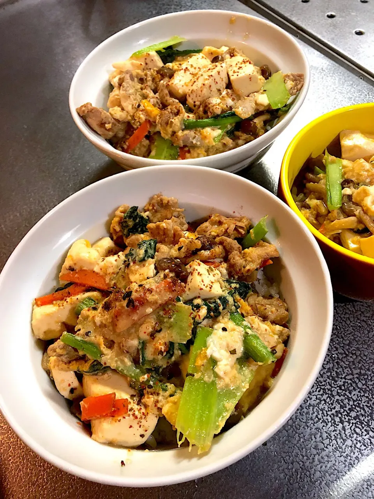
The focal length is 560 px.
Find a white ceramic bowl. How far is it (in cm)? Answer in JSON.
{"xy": [196, 36], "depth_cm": 42.9}
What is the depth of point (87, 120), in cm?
36.8
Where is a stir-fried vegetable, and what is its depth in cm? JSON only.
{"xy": [333, 181], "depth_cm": 33.3}
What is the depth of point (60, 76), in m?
0.51
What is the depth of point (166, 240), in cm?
30.7
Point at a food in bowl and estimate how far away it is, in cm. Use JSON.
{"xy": [163, 325], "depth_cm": 27.1}
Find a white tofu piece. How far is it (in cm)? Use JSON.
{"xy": [123, 424], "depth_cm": 26.2}
